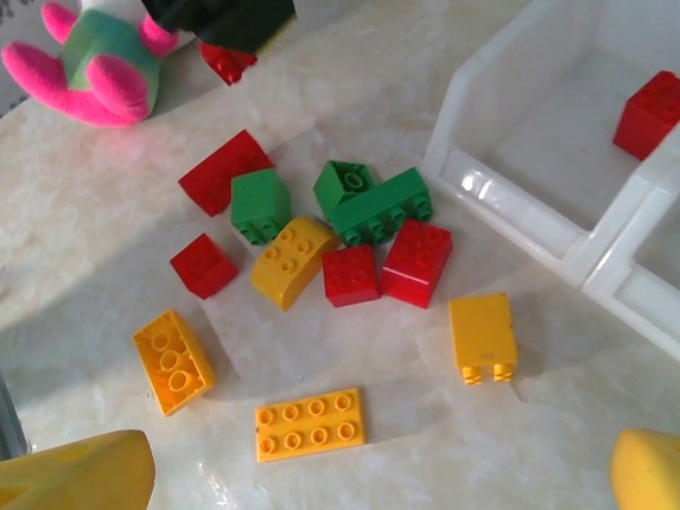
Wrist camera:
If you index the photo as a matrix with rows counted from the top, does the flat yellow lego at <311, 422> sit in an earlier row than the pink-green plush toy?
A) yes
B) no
B)
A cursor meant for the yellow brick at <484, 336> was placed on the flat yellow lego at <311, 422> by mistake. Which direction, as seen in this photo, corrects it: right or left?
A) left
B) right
B)
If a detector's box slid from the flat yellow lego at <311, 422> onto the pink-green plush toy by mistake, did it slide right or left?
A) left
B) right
A)
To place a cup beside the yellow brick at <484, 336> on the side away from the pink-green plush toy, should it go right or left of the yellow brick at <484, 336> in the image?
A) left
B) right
B)
